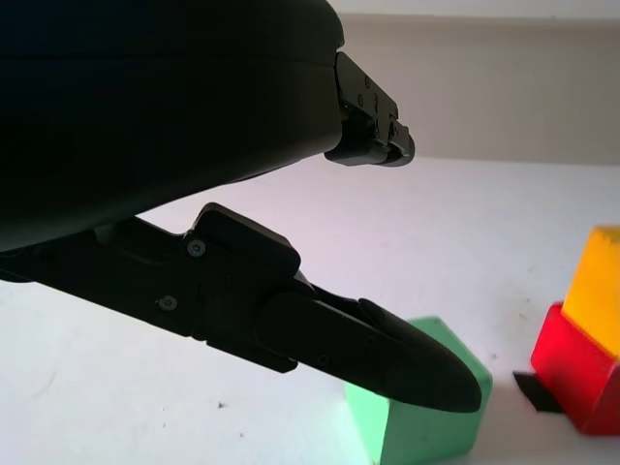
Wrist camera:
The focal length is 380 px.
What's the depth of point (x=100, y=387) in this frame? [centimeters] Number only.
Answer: 20.6
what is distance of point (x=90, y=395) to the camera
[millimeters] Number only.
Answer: 202
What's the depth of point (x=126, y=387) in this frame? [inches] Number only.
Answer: 8.1
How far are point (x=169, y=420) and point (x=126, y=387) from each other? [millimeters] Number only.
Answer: 35
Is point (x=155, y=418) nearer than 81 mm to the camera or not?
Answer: No
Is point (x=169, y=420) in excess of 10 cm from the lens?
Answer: Yes
